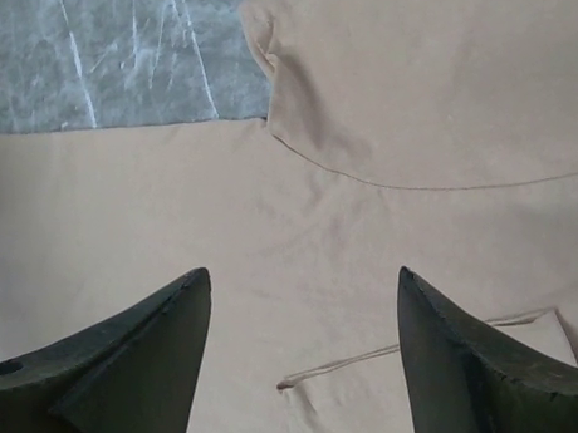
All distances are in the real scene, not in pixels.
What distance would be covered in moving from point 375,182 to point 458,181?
0.148 ft

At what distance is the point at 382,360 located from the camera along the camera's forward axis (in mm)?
285

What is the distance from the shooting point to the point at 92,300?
40.9 centimetres

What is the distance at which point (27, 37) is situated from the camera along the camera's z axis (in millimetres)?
393

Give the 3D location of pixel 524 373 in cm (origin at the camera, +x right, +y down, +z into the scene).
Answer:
(3.5, 2.3, 7.1)

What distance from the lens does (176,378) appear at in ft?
0.379

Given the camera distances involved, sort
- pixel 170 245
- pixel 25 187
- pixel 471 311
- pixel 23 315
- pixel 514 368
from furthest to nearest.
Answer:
pixel 23 315, pixel 25 187, pixel 170 245, pixel 471 311, pixel 514 368

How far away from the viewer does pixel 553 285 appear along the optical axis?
0.233 m

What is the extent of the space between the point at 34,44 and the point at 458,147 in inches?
13.05

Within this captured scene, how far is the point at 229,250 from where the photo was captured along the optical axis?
12.92 inches

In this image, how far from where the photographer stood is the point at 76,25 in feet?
1.195

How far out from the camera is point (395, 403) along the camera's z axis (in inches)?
11.26

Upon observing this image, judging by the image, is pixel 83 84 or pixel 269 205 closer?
pixel 269 205

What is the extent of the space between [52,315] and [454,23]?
15.55 inches

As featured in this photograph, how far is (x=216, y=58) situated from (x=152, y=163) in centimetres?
8.9

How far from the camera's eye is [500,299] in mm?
246

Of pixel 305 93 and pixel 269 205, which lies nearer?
pixel 305 93

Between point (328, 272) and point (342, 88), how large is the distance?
107 mm

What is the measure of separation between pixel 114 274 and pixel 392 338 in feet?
0.732

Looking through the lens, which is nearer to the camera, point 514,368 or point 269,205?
point 514,368

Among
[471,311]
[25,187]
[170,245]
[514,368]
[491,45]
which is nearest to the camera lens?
[514,368]

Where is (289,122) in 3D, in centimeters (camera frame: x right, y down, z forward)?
(0.1, -5.5, 29.1)

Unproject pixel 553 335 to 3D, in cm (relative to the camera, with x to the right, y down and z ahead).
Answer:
(13.1, 5.9, 23.6)
